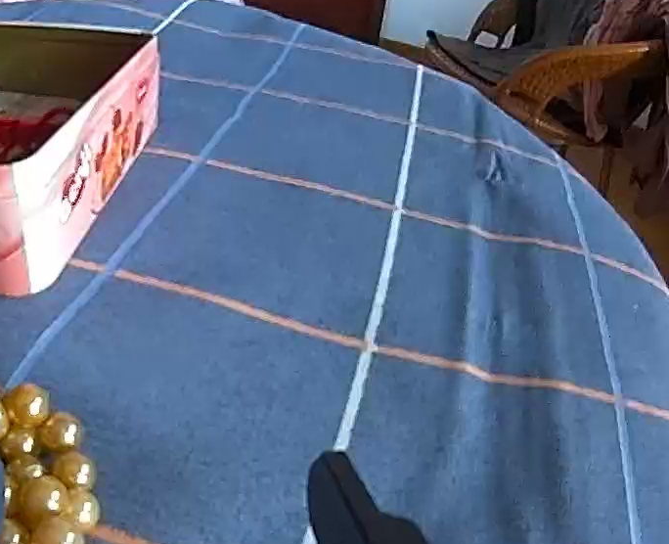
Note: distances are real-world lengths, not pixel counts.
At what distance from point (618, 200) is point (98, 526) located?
4.099 feet

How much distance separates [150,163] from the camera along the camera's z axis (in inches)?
9.96

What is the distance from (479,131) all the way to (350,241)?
0.149 m

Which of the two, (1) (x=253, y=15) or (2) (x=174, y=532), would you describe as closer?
(2) (x=174, y=532)

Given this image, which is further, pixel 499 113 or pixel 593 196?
pixel 499 113

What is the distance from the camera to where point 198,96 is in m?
0.315

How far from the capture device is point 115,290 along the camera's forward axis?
186mm

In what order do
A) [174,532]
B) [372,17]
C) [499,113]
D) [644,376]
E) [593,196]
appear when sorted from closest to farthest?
[174,532]
[644,376]
[593,196]
[499,113]
[372,17]

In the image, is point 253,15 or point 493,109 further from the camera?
point 253,15

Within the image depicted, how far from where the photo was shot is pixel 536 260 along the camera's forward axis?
0.248m

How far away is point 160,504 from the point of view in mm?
132

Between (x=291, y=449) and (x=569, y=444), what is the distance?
87mm

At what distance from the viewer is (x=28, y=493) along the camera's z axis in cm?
10.7

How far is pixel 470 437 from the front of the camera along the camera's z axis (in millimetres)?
169

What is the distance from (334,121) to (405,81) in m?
0.091

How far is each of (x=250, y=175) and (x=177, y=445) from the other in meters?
0.142

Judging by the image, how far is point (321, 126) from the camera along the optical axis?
1.014 feet

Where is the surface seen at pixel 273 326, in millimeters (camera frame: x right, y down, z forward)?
(-19, 17, 189)

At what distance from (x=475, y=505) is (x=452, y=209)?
5.88 inches

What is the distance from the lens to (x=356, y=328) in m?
0.197

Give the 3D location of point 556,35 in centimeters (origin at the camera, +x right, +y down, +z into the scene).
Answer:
(54.5, -53.1, 125.2)

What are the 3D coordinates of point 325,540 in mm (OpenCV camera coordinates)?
(0, 47, 99)

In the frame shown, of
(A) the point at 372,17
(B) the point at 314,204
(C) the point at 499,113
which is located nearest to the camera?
(B) the point at 314,204
